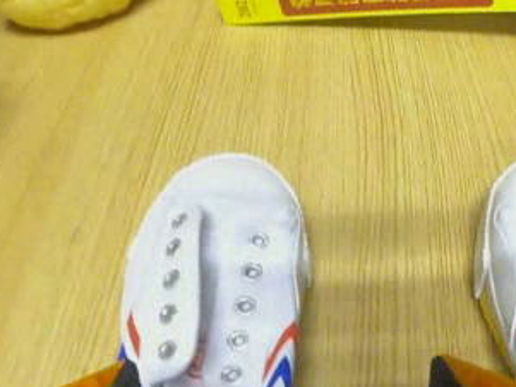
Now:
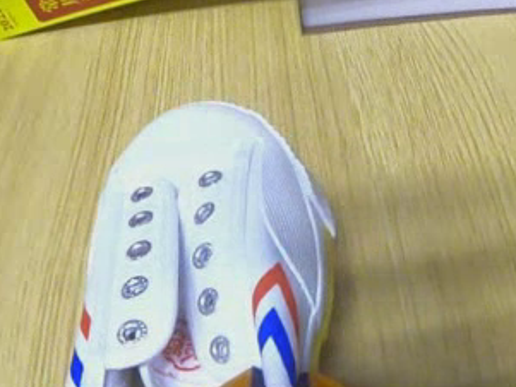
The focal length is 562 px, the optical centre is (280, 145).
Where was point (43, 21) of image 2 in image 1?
[287, 15]
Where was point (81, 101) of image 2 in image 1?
[350, 105]
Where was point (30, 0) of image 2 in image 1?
out of view
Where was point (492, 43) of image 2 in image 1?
out of view
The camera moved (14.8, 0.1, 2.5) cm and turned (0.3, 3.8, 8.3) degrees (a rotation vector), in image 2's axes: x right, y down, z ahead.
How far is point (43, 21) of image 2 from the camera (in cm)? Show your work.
Match in image 1: (287, 15)
Lens distortion: too large to triangulate
Depth by eye ≈ 41.1 cm
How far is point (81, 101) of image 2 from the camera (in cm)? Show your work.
Match in image 1: (350, 105)
Lens distortion: too large to triangulate
Depth by eye ≈ 35.0 cm
